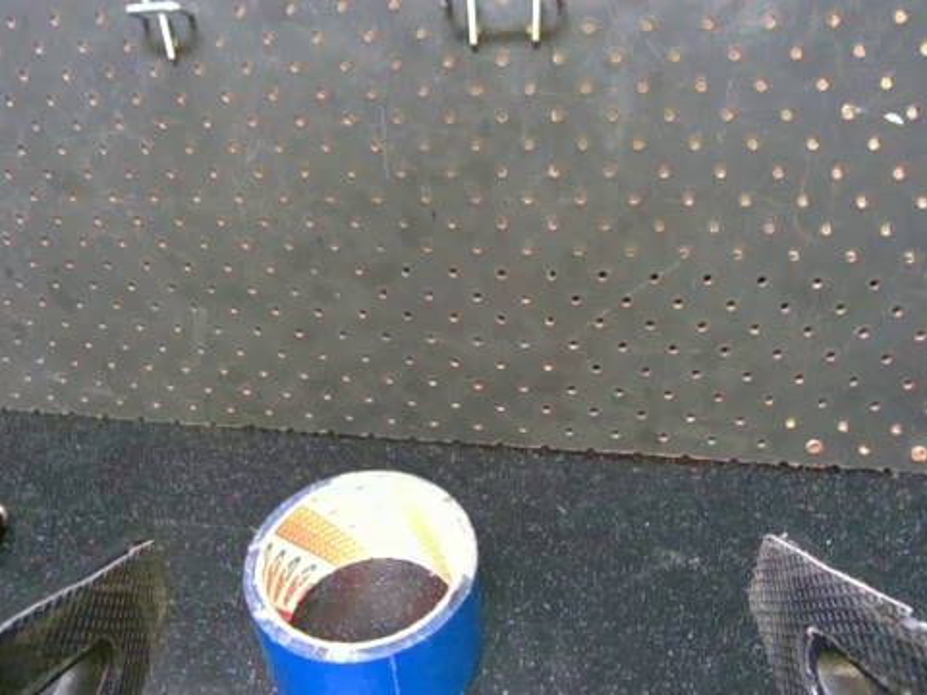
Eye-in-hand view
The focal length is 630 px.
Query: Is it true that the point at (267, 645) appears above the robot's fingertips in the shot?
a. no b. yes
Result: a
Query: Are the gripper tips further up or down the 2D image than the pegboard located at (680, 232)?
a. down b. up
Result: a
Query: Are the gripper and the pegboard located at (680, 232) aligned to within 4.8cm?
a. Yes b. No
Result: b
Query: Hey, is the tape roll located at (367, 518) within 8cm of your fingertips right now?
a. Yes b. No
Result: b
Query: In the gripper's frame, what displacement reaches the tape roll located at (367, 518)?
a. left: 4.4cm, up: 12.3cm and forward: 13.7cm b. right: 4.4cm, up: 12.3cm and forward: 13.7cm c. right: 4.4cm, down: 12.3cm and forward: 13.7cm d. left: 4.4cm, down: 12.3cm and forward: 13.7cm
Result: d
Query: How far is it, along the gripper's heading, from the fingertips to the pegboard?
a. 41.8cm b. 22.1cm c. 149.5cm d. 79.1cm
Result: b
